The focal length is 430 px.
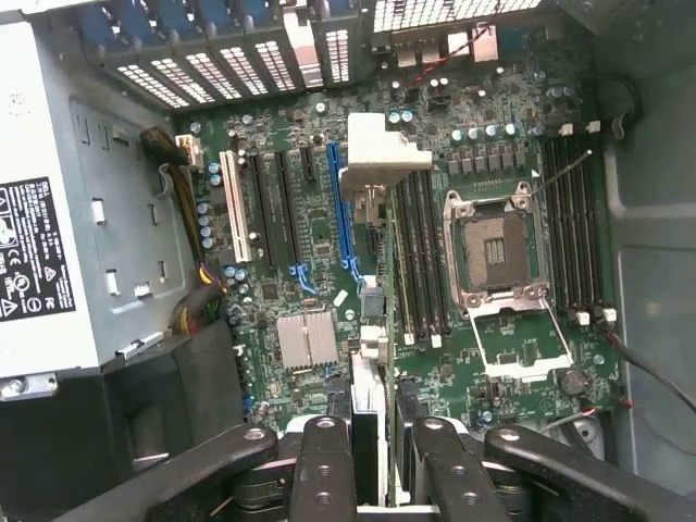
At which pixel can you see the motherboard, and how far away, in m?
[303, 228], 0.342 m

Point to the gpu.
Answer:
(370, 325)

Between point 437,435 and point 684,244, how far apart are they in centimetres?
25.4

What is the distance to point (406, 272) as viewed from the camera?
339 mm

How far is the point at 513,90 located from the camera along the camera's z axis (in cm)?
32.8

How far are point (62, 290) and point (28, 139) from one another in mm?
72

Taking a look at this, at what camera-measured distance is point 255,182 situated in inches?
13.06

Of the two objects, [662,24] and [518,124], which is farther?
[518,124]

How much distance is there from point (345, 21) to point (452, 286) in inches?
8.05

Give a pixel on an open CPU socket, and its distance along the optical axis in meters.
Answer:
(495, 250), 0.339 meters

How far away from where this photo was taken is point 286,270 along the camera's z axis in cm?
34.5

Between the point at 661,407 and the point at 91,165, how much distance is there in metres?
0.40

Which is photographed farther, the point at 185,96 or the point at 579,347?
the point at 579,347

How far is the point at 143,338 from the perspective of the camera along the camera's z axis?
25.1cm

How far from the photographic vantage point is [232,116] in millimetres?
336

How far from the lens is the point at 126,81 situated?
26.0 cm

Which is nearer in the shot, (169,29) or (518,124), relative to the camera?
(169,29)

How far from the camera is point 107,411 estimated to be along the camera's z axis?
0.21 metres

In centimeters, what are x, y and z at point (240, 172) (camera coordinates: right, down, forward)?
(-8.4, -7.4, 33.7)

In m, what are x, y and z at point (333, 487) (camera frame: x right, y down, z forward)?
(-0.002, 0.040, 0.078)
